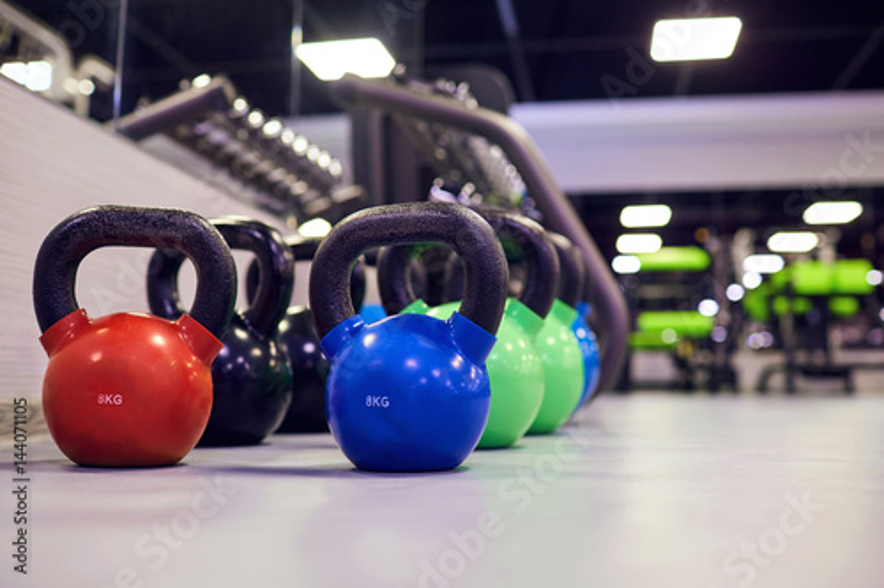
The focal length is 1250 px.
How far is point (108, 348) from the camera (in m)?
1.04
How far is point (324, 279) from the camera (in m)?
1.07
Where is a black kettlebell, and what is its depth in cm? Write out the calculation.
Location: (244, 338)
Edges: (230, 218), (251, 444)
Size in the image = sqrt((251 - 230)^2 + (444 - 218)^2) = 227 px
Physical size: about 22.5 cm
Distance = focal length * physical size / size in the image = 1250 * 22.5 / 227 = 123.9 cm
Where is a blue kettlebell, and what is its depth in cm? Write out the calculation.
Location: (409, 355)
Edges: (402, 468), (416, 203)
Size in the image = sqrt((416 - 402)^2 + (468 - 203)^2) = 265 px
Physical size: about 22.0 cm
Distance = focal length * physical size / size in the image = 1250 * 22.0 / 265 = 103.8 cm
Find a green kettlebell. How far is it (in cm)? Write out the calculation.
Location: (511, 332)
Edges: (478, 211), (527, 429)
Size in the image = sqrt((527 - 478)^2 + (429 - 211)^2) = 223 px
Physical size: about 22.4 cm
Distance = focal length * physical size / size in the image = 1250 * 22.4 / 223 = 125.6 cm
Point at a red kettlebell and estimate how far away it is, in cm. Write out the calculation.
Location: (129, 352)
Edges: (119, 465), (142, 209)
Size in the image = sqrt((142 - 119)^2 + (465 - 209)^2) = 257 px
Physical size: about 21.6 cm
Distance = focal length * physical size / size in the image = 1250 * 21.6 / 257 = 105.1 cm
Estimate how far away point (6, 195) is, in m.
1.27
